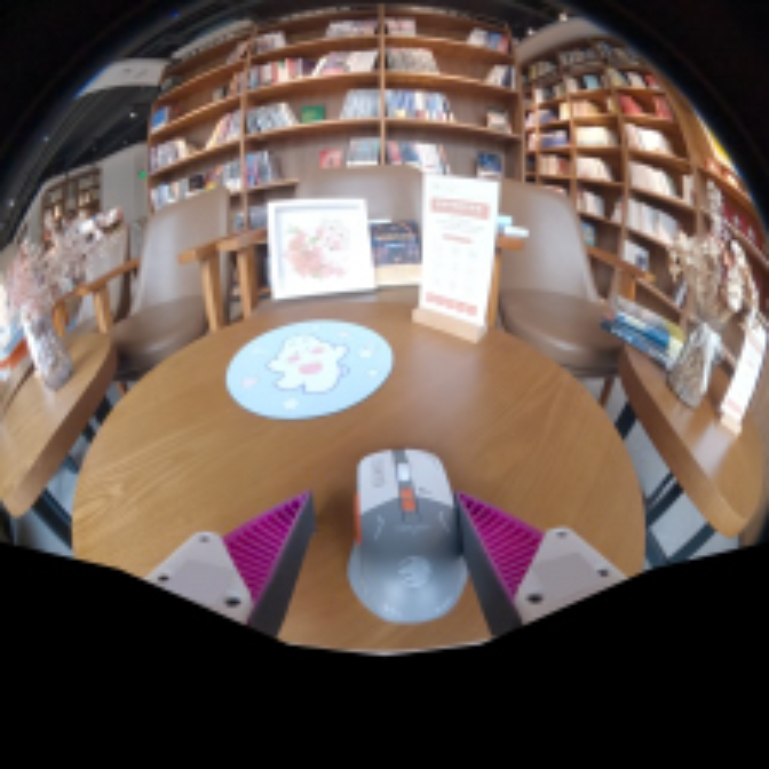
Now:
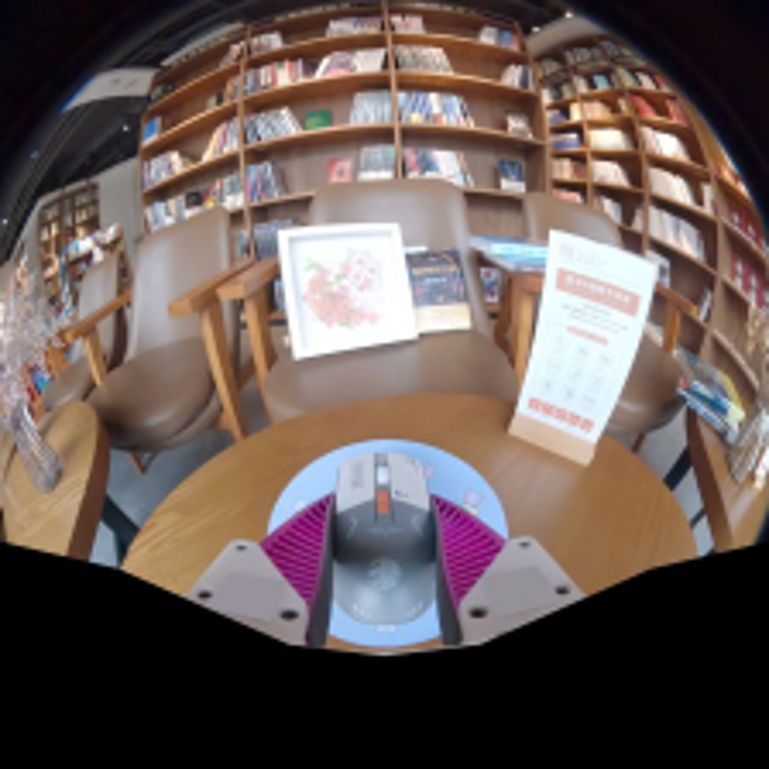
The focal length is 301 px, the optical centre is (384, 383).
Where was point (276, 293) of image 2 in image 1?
[265, 272]
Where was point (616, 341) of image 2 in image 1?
[477, 239]
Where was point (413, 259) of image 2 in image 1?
[377, 228]
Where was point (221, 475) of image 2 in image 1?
[206, 344]
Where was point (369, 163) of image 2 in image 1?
[356, 153]
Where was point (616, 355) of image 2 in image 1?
[479, 249]
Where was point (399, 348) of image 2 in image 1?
[360, 295]
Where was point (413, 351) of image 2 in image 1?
[371, 298]
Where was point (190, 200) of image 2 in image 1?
[193, 183]
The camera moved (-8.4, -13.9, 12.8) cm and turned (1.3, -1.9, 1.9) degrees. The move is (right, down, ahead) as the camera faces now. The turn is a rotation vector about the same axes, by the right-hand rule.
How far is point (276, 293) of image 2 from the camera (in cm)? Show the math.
Match in image 1: (265, 272)
Lens distortion: too large to triangulate
Depth by eye ≈ 178.5 cm
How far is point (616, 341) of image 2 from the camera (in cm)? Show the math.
Match in image 1: (477, 239)
Lens distortion: too large to triangulate
Depth by eye ≈ 20.4 cm
